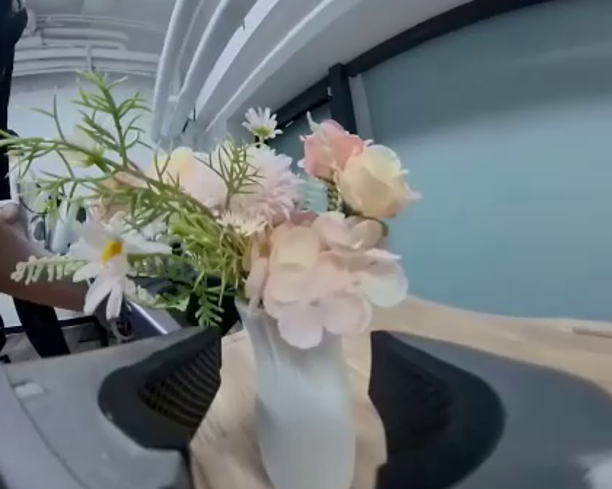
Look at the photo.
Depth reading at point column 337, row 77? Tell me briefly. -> About 1.000 m.
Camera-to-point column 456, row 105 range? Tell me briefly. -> About 0.707 m.
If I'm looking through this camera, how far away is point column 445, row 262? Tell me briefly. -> 0.886 m from the camera.
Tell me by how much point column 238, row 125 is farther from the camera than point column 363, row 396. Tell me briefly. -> Looks like 1.306 m.
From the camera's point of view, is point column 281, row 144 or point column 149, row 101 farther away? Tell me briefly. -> Point column 149, row 101 is further away.
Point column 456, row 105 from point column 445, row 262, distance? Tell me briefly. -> Best guess: 0.659 m.
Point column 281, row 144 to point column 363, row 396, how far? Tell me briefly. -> approx 1.667 m
